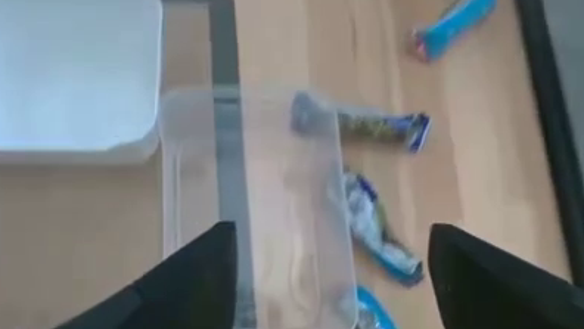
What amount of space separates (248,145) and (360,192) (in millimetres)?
112

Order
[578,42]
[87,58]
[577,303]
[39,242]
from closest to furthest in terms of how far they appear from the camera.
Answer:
[577,303]
[39,242]
[87,58]
[578,42]

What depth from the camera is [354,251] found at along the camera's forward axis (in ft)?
1.436

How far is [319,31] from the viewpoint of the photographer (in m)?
0.498

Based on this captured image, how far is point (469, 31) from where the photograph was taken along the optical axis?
52.5 cm

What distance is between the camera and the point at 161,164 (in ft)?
1.426

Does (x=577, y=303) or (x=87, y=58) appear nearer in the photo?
(x=577, y=303)

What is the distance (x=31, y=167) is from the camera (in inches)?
16.35

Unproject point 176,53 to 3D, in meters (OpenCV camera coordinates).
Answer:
(-0.113, -0.108, 0.468)

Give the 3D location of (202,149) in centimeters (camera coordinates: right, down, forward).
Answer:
(-8.2, -1.4, 44.3)

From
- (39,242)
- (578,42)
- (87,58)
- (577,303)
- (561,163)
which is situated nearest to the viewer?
(577,303)

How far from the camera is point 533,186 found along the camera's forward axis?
0.481 metres

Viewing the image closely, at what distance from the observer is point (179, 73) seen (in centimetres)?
46.2

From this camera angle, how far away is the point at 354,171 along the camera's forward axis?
1.444ft

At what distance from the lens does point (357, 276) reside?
430mm

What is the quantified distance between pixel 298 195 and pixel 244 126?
3.29 inches

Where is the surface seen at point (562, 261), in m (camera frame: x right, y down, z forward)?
(0.259, 0.093, 0.462)

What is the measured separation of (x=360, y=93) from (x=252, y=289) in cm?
21.8

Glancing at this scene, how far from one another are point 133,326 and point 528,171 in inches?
19.53

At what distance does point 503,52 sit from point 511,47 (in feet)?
0.036

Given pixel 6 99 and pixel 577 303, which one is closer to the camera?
pixel 577 303

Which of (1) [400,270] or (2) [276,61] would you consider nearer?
(1) [400,270]

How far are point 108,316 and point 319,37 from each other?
0.463m
